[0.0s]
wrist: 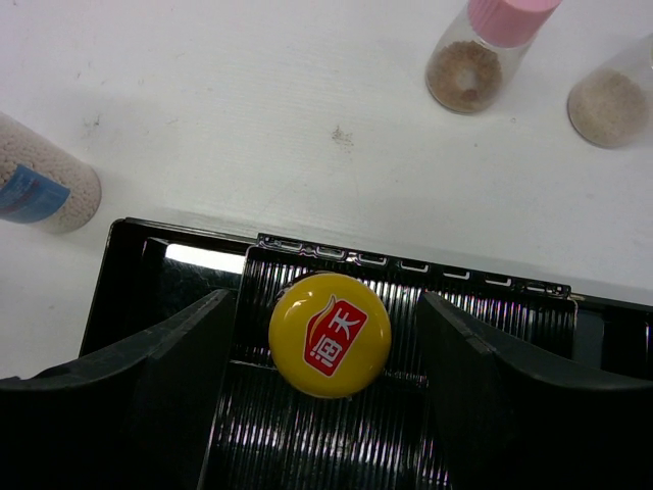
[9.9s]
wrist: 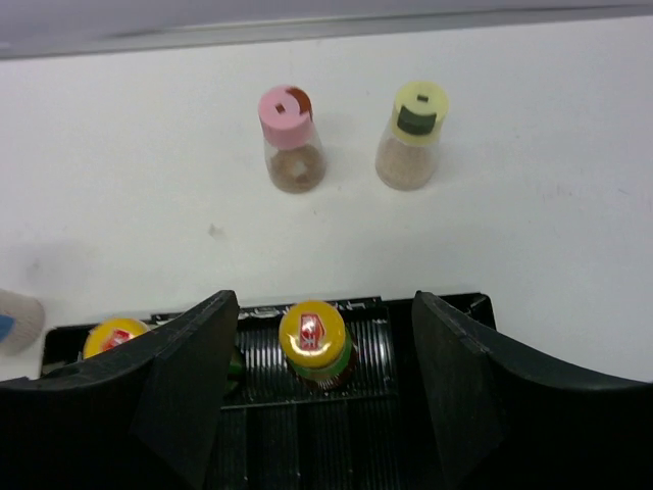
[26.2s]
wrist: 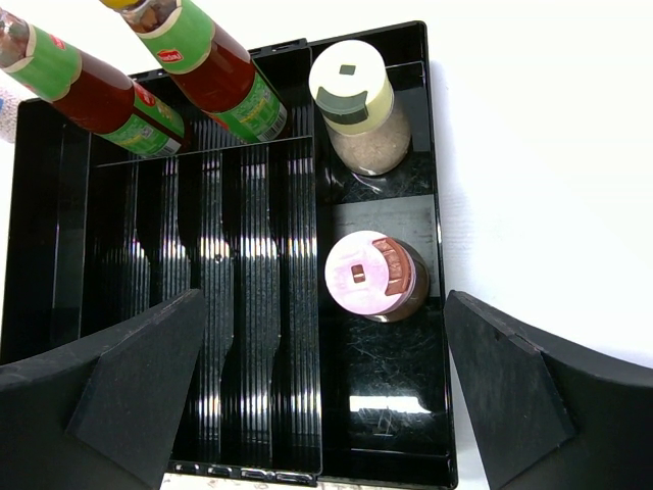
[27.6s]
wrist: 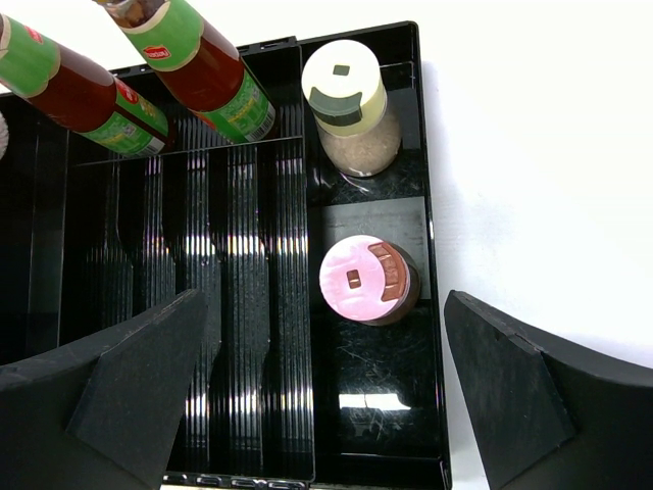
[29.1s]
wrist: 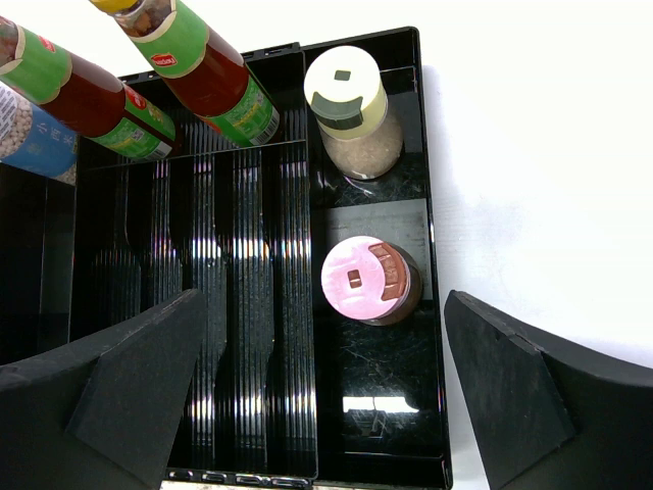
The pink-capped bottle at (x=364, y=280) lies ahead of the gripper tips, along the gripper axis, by 1.9 inches.
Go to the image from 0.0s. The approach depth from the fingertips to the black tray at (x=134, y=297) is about 2.9 inches.
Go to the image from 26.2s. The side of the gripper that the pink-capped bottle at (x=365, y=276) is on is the right.
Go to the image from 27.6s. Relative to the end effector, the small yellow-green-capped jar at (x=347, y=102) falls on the right.
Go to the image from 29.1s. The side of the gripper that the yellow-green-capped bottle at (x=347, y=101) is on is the right.
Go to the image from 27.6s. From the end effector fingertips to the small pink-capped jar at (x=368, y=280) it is 2.7 inches.
